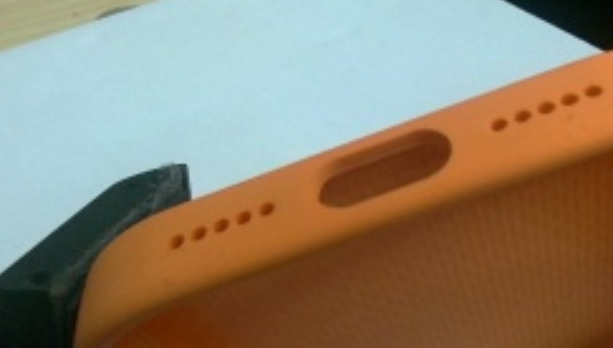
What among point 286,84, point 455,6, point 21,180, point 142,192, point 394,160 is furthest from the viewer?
point 455,6

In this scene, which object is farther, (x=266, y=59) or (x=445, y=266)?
(x=266, y=59)

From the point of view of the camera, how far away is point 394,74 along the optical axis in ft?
1.152

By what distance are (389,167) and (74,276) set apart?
0.039 metres

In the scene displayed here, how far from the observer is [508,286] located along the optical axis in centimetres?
7.5

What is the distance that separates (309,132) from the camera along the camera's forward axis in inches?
12.06

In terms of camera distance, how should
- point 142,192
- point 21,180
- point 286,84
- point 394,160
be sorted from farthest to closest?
point 286,84 > point 21,180 > point 142,192 > point 394,160

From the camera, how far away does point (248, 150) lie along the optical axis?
29.2 centimetres

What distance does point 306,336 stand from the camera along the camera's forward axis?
0.261 feet

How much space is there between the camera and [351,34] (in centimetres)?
37.8

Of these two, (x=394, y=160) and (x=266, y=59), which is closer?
(x=394, y=160)

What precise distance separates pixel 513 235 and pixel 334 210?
0.026 metres

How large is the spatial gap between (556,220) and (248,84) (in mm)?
277

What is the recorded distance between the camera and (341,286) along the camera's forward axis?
73 mm

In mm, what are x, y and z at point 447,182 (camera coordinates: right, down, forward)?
(14, 1, 53)

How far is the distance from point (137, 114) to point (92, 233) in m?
0.238

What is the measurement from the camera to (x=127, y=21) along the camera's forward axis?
1.177ft

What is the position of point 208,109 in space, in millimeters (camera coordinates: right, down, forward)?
(-53, -36, 310)

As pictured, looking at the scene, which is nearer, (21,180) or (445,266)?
(445,266)

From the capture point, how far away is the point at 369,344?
0.082 meters

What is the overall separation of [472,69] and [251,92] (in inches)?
6.06

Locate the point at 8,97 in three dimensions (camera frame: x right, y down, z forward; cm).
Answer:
(-15.1, -4.0, 30.2)

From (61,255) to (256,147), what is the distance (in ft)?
0.733
